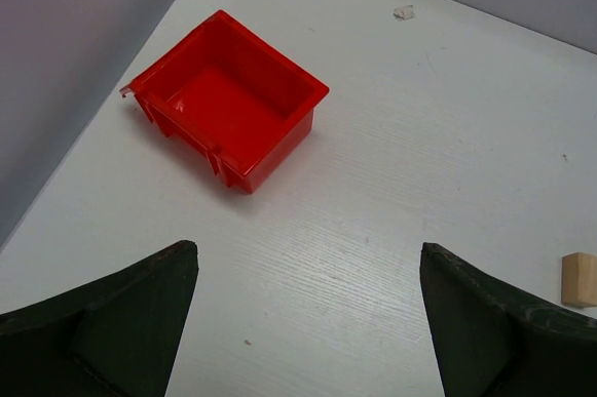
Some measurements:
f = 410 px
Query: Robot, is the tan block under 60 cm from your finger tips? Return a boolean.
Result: True
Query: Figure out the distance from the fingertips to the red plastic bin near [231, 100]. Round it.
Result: 34 cm.
